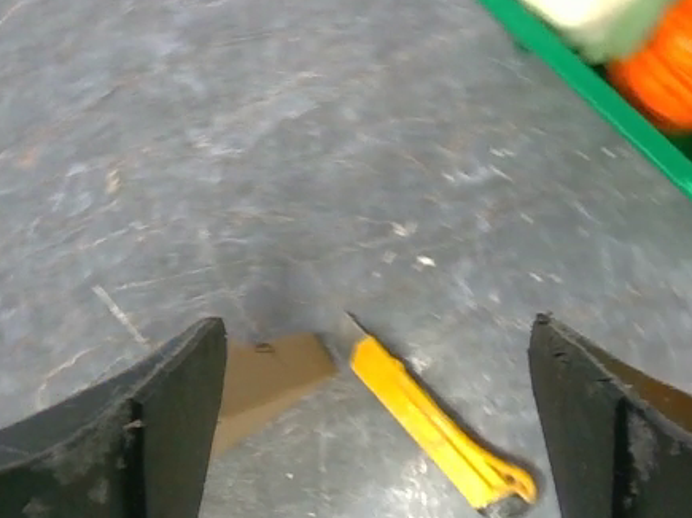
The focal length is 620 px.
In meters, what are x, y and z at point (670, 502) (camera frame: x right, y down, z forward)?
(0.043, 0.033, 0.080)

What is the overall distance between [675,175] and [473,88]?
0.14 meters

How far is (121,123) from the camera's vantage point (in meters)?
0.48

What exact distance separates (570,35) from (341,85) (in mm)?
156

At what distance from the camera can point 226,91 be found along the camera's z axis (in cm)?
43.9

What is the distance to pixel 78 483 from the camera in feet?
0.27

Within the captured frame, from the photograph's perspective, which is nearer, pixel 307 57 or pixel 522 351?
pixel 522 351

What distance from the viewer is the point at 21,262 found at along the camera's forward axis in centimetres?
50.6

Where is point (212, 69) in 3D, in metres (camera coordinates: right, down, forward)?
(-0.094, -0.135, 0.447)

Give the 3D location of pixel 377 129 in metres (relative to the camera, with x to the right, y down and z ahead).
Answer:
(0.020, -0.081, 0.386)

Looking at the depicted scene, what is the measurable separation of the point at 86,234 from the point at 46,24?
0.19 m

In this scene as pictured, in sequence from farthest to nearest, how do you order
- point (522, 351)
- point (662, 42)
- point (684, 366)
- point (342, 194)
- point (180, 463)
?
point (342, 194) > point (522, 351) > point (684, 366) > point (662, 42) > point (180, 463)

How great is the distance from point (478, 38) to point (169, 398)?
316 mm

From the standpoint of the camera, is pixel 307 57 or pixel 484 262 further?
pixel 307 57

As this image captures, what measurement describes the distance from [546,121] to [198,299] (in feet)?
0.83

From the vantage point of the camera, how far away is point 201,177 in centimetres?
44.0

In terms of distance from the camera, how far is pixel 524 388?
331mm

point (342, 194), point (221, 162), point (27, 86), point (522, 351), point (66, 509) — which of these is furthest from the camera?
point (27, 86)

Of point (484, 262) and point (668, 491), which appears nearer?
point (668, 491)

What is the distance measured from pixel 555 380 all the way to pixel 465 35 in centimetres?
28.8

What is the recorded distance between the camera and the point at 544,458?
0.32 metres

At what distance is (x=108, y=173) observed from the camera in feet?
1.57

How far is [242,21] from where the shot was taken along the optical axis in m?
0.44
